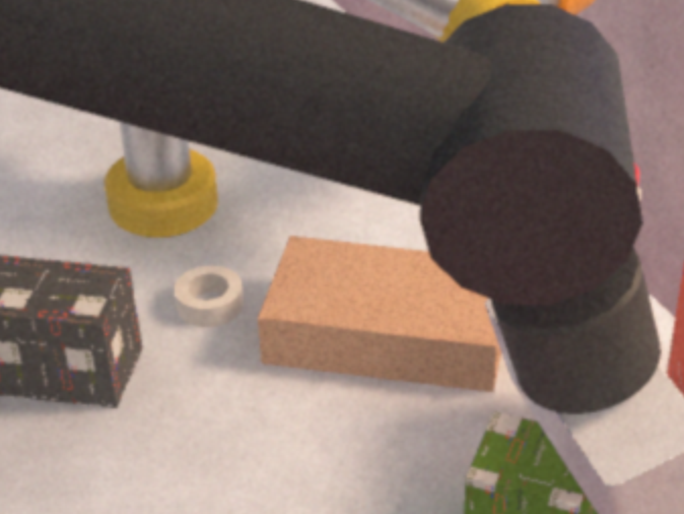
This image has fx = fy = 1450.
**What is the Euclidean distance between the spot at [270, 336] and the box at [376, 317]? Measure in millimetres.**
79

**What is the Euclidean distance between the spot at [496, 155] and the spot at [1, 474]? Measure in millimetres.**
579

**What is the Euclidean distance between the spot at [187, 352] and the spot at [370, 198]? Measure in millimetres.**
236

**What is the Euclidean distance between the spot at [660, 324] and the spot at [601, 68]? Measure in millimetres.**
554

**How far does the box at [376, 317] lie from the point of view of this shot? Measure in millimetres.**
1052

**Which sits further from the lens, the spot at [270, 336] or the spot at [370, 198]?**
spot at [370, 198]

